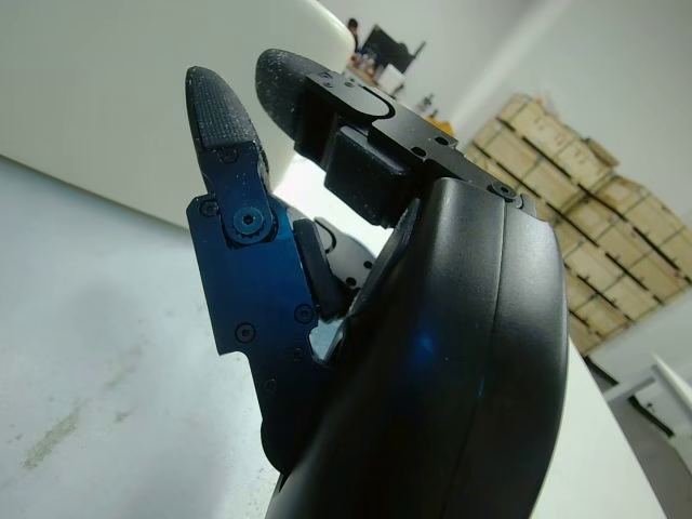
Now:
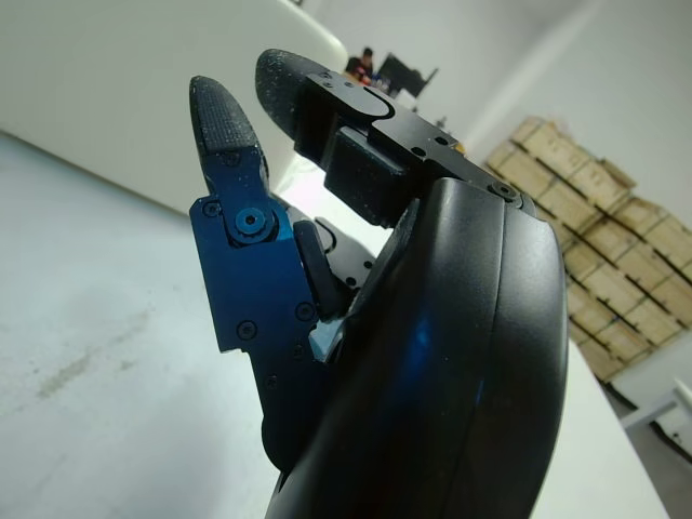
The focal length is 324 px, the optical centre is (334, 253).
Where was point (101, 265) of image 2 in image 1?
[83, 295]
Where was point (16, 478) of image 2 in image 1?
out of view
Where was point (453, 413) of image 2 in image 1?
on the gripper
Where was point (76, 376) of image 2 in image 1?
[65, 437]
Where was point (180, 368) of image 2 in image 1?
[181, 410]
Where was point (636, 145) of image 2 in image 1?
[620, 124]
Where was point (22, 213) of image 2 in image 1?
out of view
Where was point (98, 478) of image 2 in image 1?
out of view
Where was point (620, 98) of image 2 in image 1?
[606, 76]
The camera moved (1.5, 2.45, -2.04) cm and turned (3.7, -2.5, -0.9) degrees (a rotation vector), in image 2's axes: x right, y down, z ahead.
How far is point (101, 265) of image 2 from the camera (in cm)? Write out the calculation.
Same point in image 1: (83, 295)
Lens distortion: small
With the camera's turn undone = (83, 295) rotated by (-3.7, 2.5, 0.9) degrees = (102, 311)
Disparity in y = 311 − 265 = 46 px
Pixels from centre = 311 − 253 = 58 px
Depth = (focal length × move down − pixels from centre × move ahead) ÷ disparity = (324 × 2.45 − 58 × (-2.04)) ÷ 46 = (793.8 − (-118.32)) ÷ 46 = 912.12 ÷ 46 = 19.8 cm
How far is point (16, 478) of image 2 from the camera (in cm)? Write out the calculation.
Same point in image 1: out of view, so can't triangulate
Depth ≈ 11.5 cm
